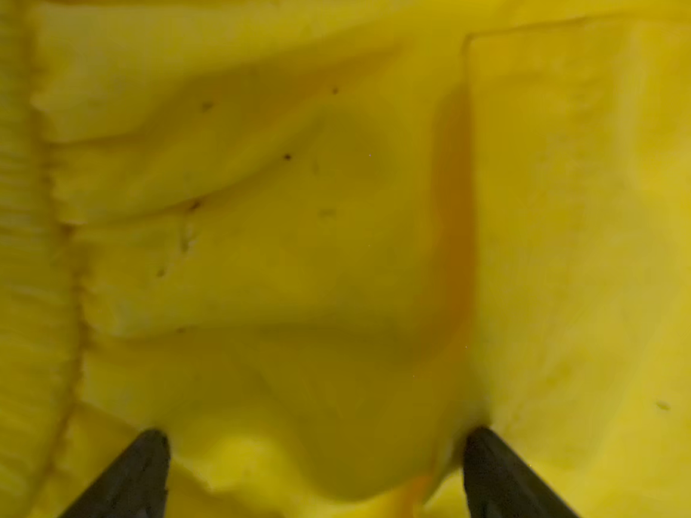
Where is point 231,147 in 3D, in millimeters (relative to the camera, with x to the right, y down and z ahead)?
(-25, -23, 83)

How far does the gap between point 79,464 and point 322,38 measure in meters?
0.11

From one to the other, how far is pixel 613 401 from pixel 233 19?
0.392ft

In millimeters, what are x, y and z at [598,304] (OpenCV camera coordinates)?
(57, 9, 98)

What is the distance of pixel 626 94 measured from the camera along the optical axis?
83 mm

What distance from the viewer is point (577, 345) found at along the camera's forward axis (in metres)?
0.10

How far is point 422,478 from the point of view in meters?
0.10

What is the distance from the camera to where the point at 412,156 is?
0.09 m

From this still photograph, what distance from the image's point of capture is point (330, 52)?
8.0 cm

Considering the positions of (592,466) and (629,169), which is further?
(592,466)

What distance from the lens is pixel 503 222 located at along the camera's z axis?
3.58 inches

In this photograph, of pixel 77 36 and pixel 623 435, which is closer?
pixel 77 36

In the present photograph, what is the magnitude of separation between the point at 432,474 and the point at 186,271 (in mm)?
72

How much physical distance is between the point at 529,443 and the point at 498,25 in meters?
0.09

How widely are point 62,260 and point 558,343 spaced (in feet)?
0.38

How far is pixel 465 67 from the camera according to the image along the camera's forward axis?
83 mm

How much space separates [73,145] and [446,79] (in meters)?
0.08

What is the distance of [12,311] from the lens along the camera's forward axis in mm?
89

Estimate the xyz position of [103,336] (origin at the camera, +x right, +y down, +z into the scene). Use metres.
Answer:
(-0.059, 0.017, 0.093)

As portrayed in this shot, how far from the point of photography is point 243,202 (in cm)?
8.7
